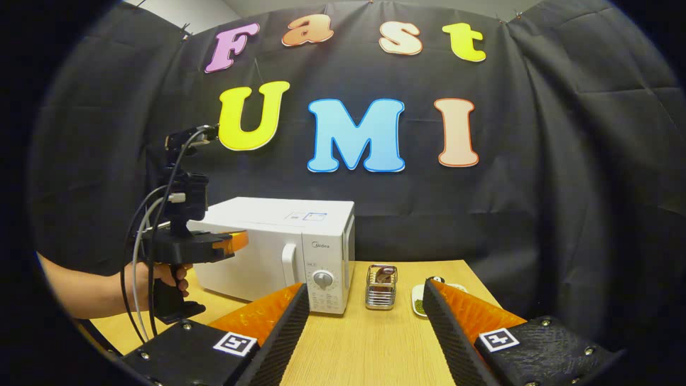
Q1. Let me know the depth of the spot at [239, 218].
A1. 48 cm

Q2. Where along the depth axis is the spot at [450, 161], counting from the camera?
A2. 74 cm

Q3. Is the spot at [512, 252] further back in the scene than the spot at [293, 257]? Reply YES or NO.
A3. YES

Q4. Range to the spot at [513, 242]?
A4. 71 cm

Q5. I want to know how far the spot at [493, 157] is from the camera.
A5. 71 cm

